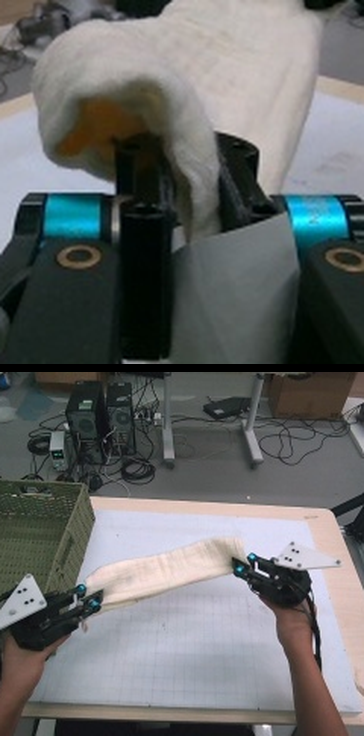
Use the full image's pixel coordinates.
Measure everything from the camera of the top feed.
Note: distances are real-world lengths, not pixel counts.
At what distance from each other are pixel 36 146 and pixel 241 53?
0.28 m

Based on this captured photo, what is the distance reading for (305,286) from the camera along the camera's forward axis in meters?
0.07

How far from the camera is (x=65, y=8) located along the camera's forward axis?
2.55 m

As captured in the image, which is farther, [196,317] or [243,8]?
[243,8]

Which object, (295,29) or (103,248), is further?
(295,29)

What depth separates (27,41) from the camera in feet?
8.77

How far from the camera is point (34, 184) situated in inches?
16.57

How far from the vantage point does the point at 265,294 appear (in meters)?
0.08

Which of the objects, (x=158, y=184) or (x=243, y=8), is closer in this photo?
(x=158, y=184)

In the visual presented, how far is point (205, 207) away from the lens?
0.323ft

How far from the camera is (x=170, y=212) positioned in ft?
0.28

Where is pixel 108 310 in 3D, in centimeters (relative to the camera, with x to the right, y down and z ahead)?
(-0.9, 1.5, 6.1)

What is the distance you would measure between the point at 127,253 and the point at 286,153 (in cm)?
13.8

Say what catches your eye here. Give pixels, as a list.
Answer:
- cloth (219,69)

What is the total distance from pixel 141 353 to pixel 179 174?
0.03 m

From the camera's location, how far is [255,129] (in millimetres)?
211

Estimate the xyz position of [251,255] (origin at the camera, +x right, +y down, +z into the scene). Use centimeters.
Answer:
(1.0, 1.1, 7.7)

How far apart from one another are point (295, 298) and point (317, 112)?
1.671 ft
